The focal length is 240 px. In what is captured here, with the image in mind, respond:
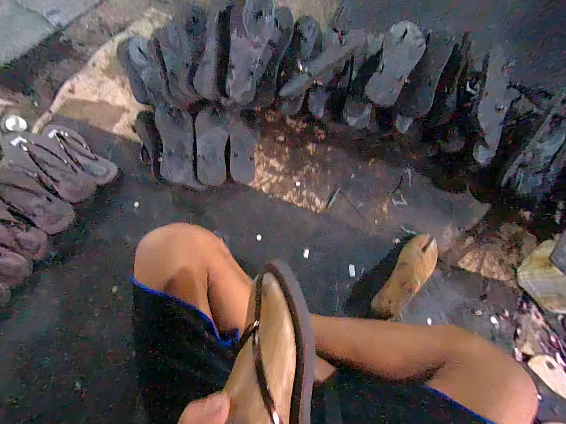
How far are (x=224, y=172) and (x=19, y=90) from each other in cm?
68.8

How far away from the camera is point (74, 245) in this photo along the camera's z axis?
57.0 cm

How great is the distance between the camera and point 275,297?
22.7 centimetres

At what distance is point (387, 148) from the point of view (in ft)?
2.138

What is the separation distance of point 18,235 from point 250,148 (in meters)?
0.587

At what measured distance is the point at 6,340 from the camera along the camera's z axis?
1.606ft

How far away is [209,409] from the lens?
18.5 centimetres

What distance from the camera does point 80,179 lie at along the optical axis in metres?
0.598

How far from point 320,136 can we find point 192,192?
0.388m

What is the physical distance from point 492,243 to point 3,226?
1183mm

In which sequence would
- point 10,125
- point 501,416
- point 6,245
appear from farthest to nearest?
point 10,125 → point 6,245 → point 501,416

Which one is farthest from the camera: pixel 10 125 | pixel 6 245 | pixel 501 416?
pixel 10 125

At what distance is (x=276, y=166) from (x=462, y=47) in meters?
0.490

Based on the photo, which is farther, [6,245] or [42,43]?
[42,43]

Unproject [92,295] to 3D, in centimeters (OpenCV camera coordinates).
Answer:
(-43.2, 18.9, 54.4)

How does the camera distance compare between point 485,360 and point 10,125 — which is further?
point 10,125

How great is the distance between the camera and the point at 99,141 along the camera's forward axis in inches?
26.07

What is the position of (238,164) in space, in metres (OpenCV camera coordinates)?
(-0.120, -0.127, 0.650)

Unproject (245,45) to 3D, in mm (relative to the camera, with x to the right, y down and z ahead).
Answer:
(-88, -387, 558)

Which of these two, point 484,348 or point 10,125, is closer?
point 484,348

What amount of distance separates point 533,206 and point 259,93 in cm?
71.6

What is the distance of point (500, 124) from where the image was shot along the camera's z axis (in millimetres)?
524

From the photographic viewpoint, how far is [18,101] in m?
0.716
